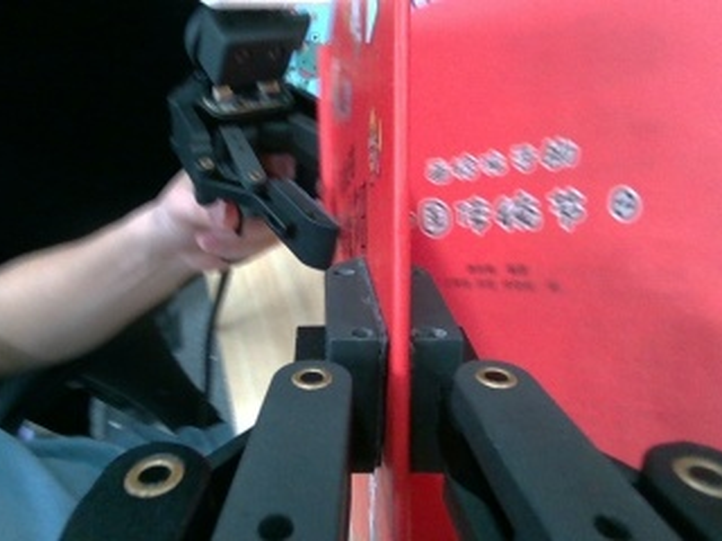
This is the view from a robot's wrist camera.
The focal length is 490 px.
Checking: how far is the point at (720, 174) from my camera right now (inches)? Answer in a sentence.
The distance from the camera to the point at (720, 174) is 8.5 inches.

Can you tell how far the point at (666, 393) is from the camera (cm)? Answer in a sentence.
From where the picture was taken, the point at (666, 393) is about 21.4 centimetres away.

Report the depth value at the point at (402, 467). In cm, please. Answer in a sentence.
The point at (402, 467) sits 7.9 centimetres from the camera.

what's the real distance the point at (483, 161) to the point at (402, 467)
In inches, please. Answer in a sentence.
Measured in 3D, the distance from the point at (483, 161) to the point at (402, 467) is 7.2 inches.

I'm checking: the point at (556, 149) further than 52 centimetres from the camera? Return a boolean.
false

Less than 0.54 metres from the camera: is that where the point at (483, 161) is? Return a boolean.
true

